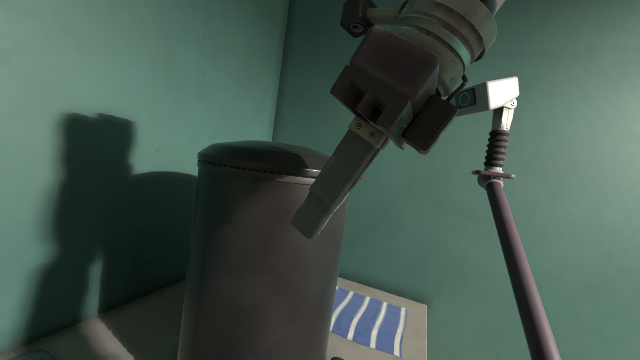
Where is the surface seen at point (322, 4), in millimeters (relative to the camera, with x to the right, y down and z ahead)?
(9, -615, 890)

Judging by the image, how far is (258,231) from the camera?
1.008 ft

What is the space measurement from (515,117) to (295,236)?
0.697 metres

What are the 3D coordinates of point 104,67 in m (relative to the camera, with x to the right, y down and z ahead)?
(-0.394, -0.205, 0.463)

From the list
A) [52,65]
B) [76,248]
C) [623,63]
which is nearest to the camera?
[52,65]

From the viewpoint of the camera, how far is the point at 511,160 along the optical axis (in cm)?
67.8

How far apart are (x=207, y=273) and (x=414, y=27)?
13.43 inches

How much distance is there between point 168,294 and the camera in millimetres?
618

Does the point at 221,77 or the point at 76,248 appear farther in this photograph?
the point at 221,77

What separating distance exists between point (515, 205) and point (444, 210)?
171 mm

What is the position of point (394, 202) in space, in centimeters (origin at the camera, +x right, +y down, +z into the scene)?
(23.4, 7.1, 79.6)

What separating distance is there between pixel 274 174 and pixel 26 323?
20.07 inches

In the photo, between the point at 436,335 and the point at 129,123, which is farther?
the point at 436,335

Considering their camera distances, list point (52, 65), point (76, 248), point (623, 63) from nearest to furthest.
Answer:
point (52, 65) < point (76, 248) < point (623, 63)

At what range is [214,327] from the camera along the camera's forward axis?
32.1cm

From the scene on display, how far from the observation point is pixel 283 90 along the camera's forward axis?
95.3 centimetres

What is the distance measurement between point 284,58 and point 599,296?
1.142m

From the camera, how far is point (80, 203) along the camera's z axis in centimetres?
46.2

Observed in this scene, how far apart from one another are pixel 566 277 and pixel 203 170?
86.5 centimetres

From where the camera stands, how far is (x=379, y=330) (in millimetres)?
590

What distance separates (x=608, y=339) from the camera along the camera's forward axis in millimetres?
605

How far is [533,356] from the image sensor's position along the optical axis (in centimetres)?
27.6

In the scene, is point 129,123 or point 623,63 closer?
point 129,123
